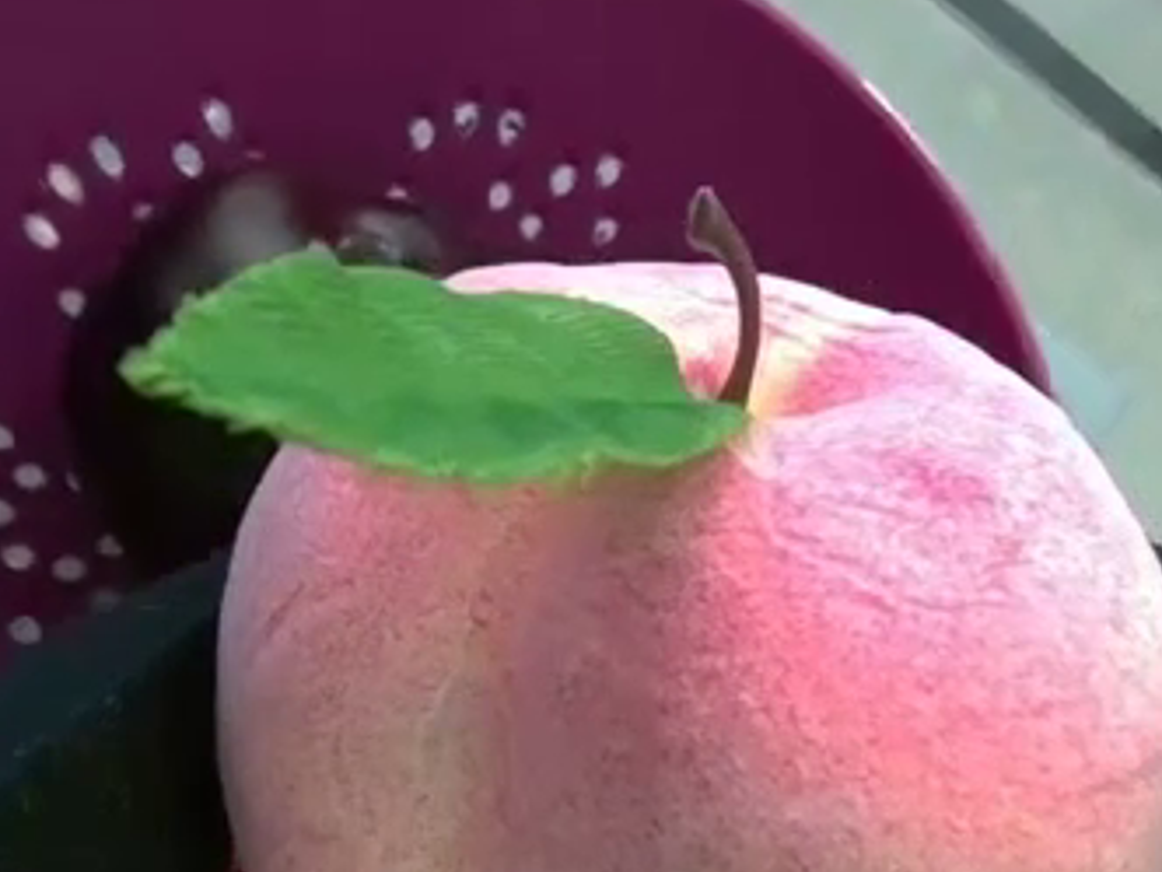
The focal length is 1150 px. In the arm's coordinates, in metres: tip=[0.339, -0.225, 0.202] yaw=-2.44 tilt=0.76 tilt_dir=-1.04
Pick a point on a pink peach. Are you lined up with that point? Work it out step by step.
Pink peach: pixel (705, 705)
Spot straight below the gripper: (707, 594)
Offset right in the picture ≈ -0.009 m
Offset up in the picture ≈ -0.014 m
Picture right, in the arm's axes = (cos(yaw), sin(yaw)) = (cos(-2.44), sin(-2.44)) = (-0.764, -0.645)
Picture up, in the arm's axes = (-sin(yaw), cos(yaw)) = (0.645, -0.764)
Move = offset right × picture right + offset up × picture up = -0.009 × (-0.764, -0.645) + (-0.014) × (0.645, -0.764) = (-0.002, 0.017) m
Target = tip + move = (0.339, -0.225) + (-0.002, 0.017) = (0.337, -0.208) m
Length of the move = √((-0.002)² + 0.017²) = 0.017 m
Lined up (within 0.02 m)? 0.017 < 0.02, so yes
